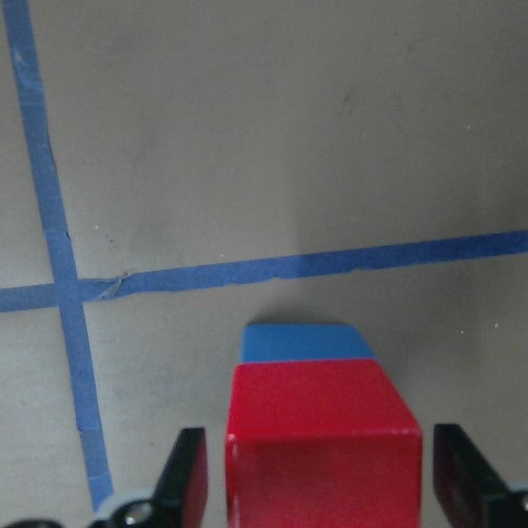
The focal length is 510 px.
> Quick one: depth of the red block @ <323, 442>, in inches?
4.9 inches
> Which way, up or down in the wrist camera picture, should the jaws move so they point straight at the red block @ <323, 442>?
Up
